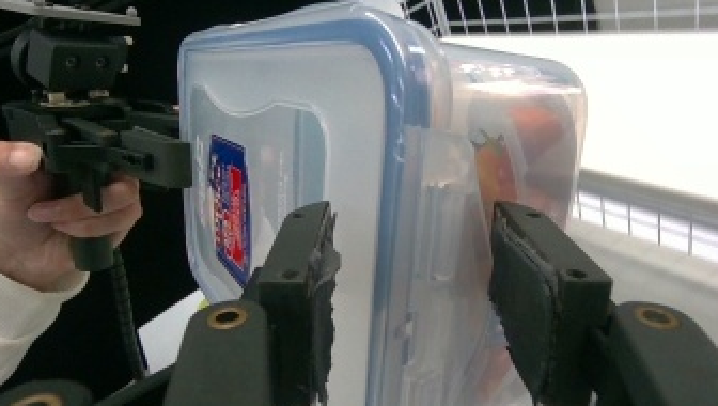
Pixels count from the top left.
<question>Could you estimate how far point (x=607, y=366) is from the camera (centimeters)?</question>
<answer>6.9 cm</answer>
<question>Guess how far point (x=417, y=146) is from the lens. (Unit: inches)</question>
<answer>3.5 in</answer>
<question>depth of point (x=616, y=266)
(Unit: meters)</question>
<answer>0.388 m</answer>
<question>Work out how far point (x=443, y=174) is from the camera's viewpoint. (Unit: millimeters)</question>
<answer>92 mm</answer>
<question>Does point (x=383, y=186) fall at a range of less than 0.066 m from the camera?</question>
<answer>no</answer>
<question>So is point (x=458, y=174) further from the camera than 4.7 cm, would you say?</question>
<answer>yes</answer>
